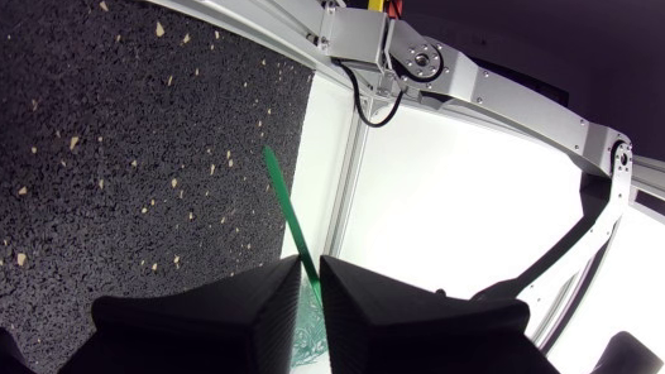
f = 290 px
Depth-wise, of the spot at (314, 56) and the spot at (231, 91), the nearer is the spot at (231, 91).
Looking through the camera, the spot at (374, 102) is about 26.0 inches away.
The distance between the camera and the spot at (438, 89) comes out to 9.7 inches.
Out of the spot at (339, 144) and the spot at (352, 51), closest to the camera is the spot at (352, 51).
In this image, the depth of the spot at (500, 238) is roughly 26.4 inches.
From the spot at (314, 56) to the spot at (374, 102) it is 17.1 inches.
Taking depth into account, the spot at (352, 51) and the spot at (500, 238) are 25.7 inches apart.
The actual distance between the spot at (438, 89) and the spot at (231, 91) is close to 7.2 inches.
